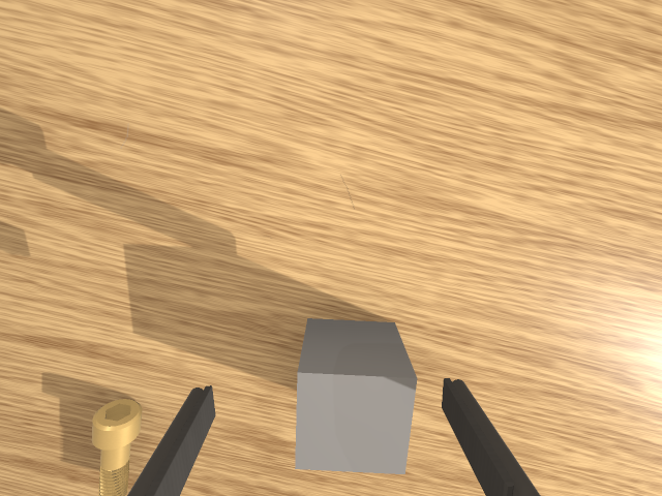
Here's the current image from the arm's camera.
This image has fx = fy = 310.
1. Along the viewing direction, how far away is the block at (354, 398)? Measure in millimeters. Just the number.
104
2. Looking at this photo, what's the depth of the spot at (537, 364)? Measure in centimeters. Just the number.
14.4
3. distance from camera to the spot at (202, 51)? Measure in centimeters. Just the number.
11.5
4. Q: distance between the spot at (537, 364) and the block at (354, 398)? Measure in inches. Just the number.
3.8
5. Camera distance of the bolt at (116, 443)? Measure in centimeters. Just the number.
13.6
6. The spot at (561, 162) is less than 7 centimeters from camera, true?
no
